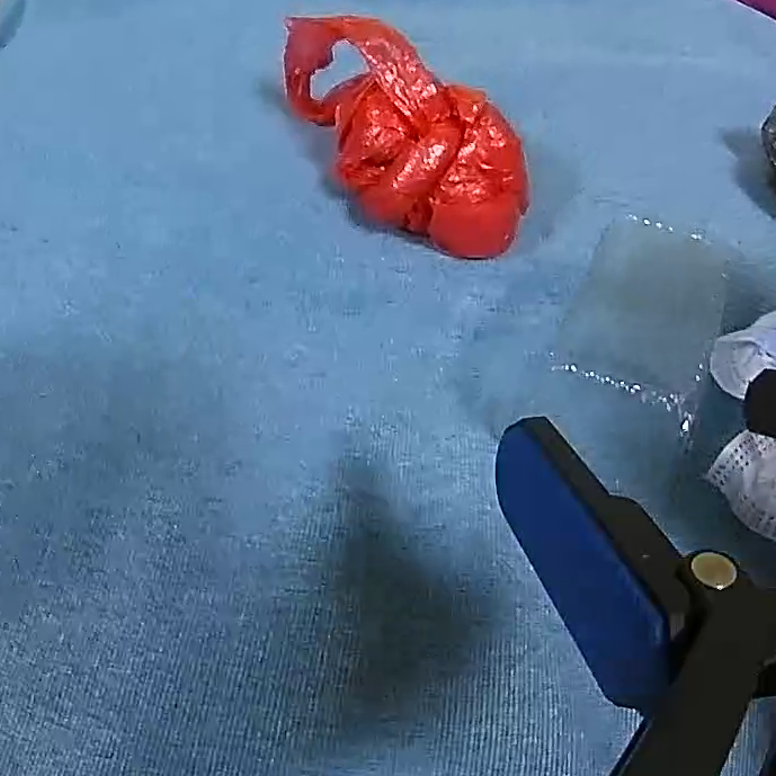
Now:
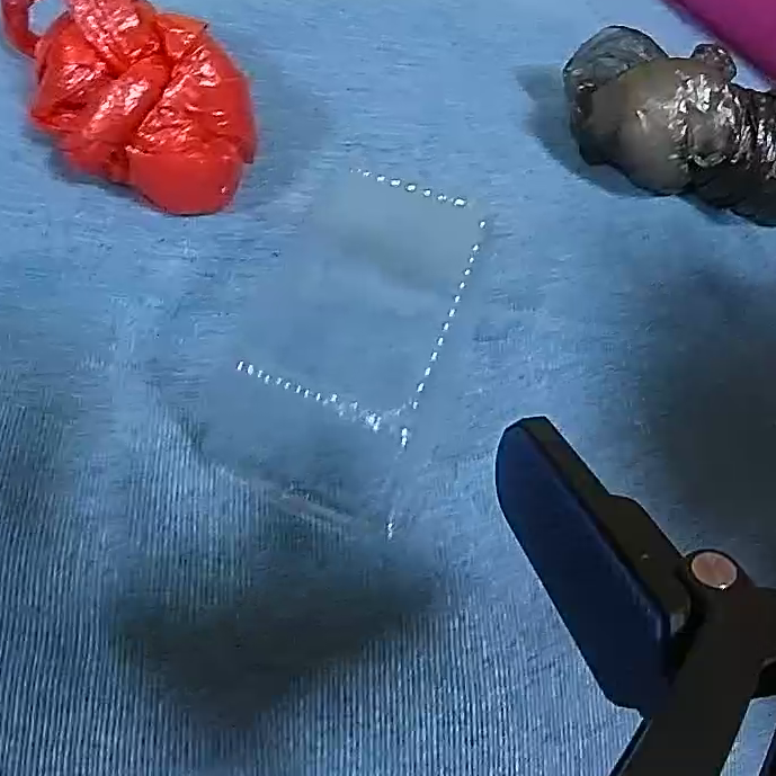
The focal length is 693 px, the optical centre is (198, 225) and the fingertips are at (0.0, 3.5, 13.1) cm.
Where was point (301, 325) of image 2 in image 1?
[589, 351]
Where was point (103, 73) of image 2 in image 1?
[405, 135]
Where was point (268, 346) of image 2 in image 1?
[566, 370]
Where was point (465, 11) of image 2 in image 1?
[672, 76]
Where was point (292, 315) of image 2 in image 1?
[580, 343]
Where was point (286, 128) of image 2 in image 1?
[542, 185]
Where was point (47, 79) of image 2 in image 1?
[353, 139]
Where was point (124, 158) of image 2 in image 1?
[425, 208]
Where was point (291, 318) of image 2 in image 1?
[580, 345]
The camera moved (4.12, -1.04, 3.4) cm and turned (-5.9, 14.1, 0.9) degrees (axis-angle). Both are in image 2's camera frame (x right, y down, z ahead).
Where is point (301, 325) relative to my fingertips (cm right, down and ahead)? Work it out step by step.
Match in image 1: (589, 351)
Lens distortion: too large to triangulate
Depth by eye ≈ 14.2 cm
Right of the camera = (x - centre x) · depth / focal length = (301 - 198) · 14.2 / 693 = 2.1 cm
Down from the camera = (y - centre y) · depth / focal length = (325 - 225) · 14.2 / 693 = 2.0 cm
Offset = (right, down, depth) - fingertips = (2.1, 2.0, 14.2) - (0.0, 3.5, 13.1) = (2.1, -1.5, 1.1) cm
Would closing now pinch that exact spot? maybe
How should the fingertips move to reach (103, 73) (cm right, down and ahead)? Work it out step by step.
Match in image 1: (405, 135)
Lens distortion: too large to triangulate
Depth by eye ≈ 20.7 cm
Right of the camera = (x - centre x) · depth / focal length = (103 - 198) · 20.7 / 693 = -2.8 cm
Down from the camera = (y - centre y) · depth / focal length = (73 - 225) · 20.7 / 693 = -4.5 cm
Offset = (right, down, depth) - fingertips = (-2.8, -4.5, 20.7) - (0.0, 3.5, 13.1) = (-2.8, -8.0, 7.6) cm
Would closing now pinch that exact spot? no
